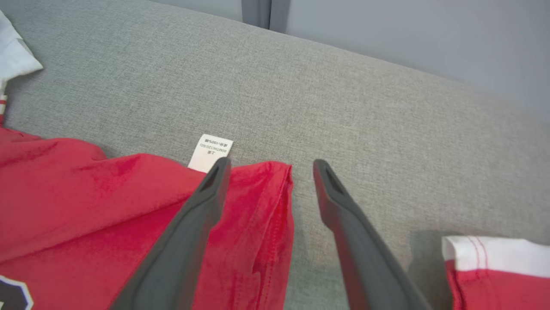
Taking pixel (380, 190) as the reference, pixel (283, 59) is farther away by 44 mm.
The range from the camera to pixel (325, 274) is 141 mm.
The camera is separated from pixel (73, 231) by 125 mm.
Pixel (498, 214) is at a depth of 170 mm.
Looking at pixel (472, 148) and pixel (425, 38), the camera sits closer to pixel (472, 148).
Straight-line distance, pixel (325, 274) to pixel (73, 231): 164 mm.
